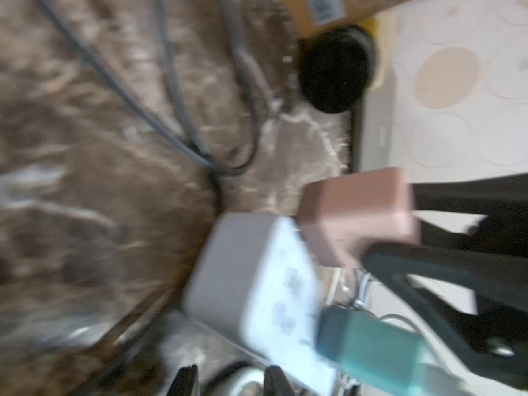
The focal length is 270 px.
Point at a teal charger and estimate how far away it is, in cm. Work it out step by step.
Position in the image: (379, 352)
Edges: (360, 381), (383, 322)
Size in pixels = √((383 − 360)² + (381 − 322)²) = 63 px
Physical size ≈ 2.9 cm
Distance from the camera = focal length × physical size ÷ size in pixels = 270 × 2.9 ÷ 63 = 12.4 cm
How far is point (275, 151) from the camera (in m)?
0.153
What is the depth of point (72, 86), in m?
0.063
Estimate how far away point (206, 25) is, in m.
0.097
